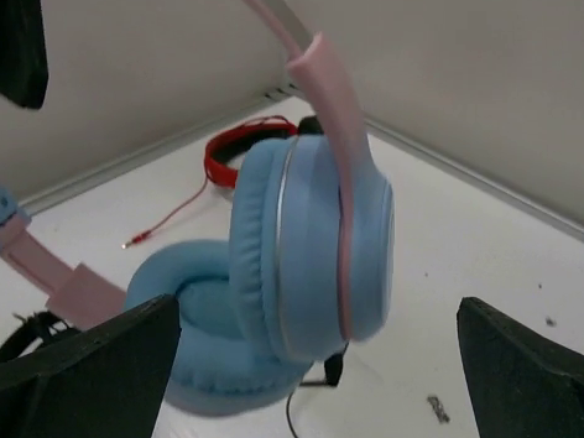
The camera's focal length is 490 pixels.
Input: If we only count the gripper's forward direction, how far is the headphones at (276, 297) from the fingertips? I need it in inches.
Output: Close to 0.5 inches.
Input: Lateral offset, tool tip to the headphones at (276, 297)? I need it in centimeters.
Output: 1.4 centimeters to the left, more or less.
